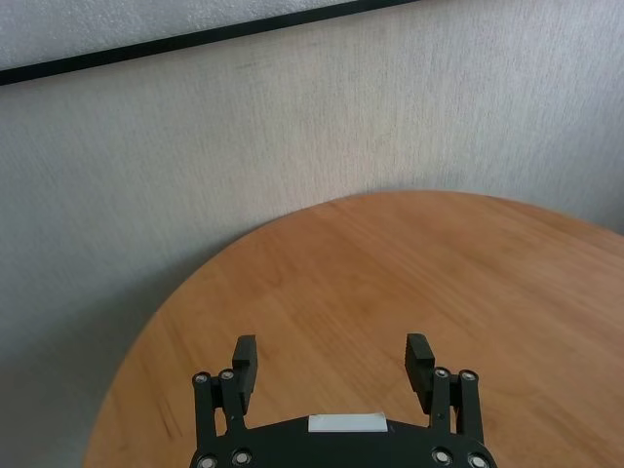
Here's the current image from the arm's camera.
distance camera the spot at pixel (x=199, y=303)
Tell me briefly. Roughly 17.1 inches.
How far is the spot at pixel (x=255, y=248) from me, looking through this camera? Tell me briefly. That's 19.5 inches.
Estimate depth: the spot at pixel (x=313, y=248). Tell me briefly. I'd say 19.0 inches.
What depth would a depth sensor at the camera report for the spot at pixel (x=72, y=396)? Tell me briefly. The depth is 23.9 inches.
